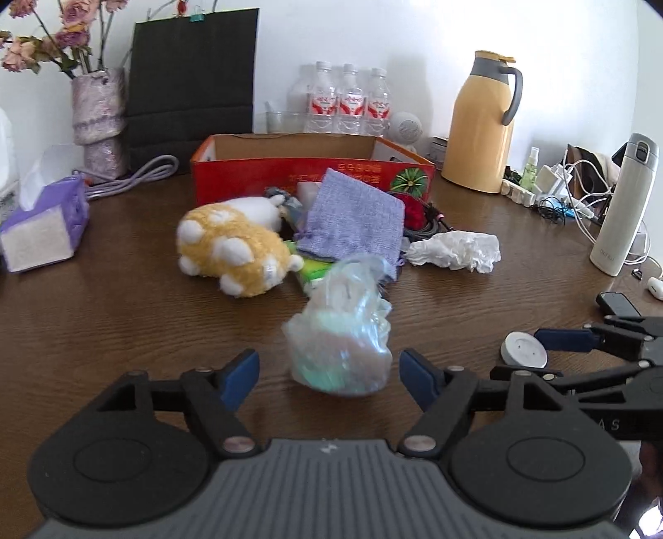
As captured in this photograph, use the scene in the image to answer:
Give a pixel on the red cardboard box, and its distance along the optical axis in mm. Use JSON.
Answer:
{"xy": [311, 178], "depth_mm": 366}

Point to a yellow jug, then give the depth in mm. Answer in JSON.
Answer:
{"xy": [481, 125], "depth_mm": 506}

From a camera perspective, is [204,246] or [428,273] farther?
[428,273]

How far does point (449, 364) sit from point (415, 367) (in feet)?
0.295

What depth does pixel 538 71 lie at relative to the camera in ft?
2.080

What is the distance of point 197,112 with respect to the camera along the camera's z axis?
0.466m

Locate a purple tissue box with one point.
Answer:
[42,228]

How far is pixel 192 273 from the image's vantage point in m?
0.239

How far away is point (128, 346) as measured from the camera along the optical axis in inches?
7.06

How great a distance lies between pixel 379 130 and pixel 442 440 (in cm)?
68.0

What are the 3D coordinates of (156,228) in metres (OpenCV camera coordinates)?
(-0.206, -0.060, 0.324)

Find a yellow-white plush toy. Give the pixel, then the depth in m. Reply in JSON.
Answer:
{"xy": [232, 249], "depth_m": 0.204}

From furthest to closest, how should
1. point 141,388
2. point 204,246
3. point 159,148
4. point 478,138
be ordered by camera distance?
point 478,138 > point 159,148 > point 204,246 > point 141,388

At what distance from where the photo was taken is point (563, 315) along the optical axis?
0.250m

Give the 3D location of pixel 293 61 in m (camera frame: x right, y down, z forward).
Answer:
(-0.078, -0.464, 0.542)

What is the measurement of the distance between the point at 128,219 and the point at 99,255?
95 mm

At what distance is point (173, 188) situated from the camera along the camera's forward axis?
0.440 meters

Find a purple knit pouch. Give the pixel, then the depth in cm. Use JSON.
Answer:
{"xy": [352, 220], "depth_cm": 29.0}

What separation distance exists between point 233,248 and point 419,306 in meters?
0.151

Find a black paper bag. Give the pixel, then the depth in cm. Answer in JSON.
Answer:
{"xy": [191, 83], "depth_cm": 43.3}

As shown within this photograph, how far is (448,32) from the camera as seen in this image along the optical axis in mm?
549

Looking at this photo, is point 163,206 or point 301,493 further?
point 163,206

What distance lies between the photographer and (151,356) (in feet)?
0.578
